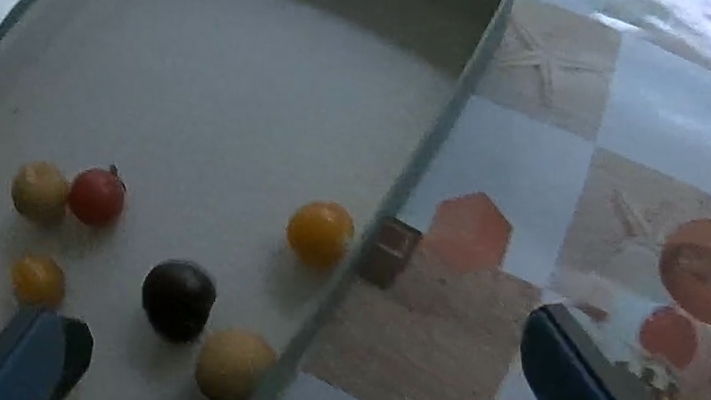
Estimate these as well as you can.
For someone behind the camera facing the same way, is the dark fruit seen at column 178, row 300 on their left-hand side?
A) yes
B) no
A) yes
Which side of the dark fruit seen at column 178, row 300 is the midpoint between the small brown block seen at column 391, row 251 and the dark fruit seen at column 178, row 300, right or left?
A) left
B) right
B) right
